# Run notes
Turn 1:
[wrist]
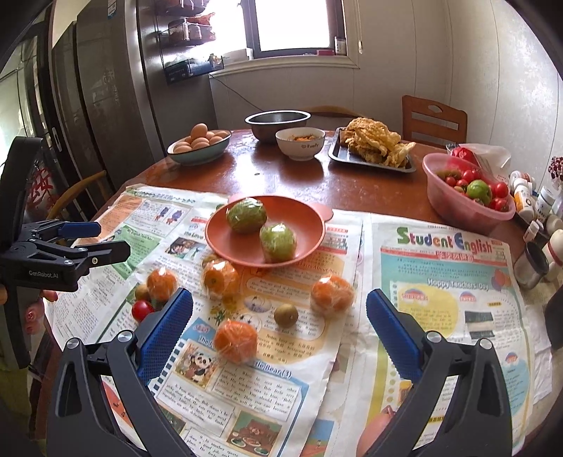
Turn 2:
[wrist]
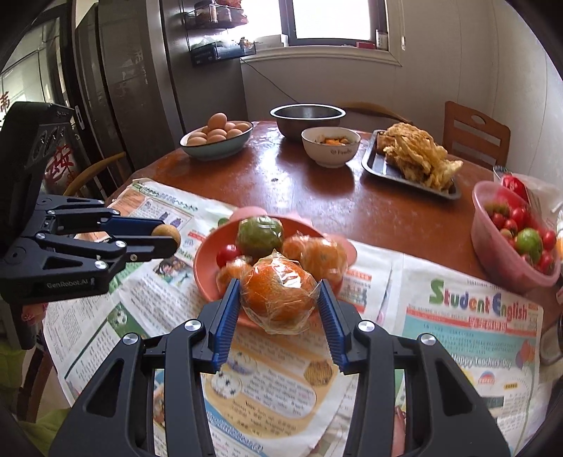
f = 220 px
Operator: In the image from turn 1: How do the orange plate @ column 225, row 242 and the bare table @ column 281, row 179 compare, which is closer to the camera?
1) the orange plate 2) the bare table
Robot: 1)
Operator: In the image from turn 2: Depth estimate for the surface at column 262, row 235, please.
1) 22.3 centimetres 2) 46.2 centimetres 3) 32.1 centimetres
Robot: 1)
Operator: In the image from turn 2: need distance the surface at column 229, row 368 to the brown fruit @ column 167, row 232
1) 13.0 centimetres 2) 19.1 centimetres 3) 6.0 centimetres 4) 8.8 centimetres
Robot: 1)
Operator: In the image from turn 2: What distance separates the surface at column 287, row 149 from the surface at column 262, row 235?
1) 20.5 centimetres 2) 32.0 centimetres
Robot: 2)
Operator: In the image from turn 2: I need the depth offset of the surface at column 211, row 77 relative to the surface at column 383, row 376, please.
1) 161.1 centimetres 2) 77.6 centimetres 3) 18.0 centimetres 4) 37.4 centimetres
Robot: 2)
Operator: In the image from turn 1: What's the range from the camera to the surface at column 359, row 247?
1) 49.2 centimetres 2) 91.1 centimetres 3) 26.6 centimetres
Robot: 3)
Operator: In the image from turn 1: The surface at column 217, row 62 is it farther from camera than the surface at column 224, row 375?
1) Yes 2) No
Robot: 1)
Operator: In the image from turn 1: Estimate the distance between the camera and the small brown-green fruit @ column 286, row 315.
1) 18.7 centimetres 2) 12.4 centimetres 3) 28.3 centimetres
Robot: 1)
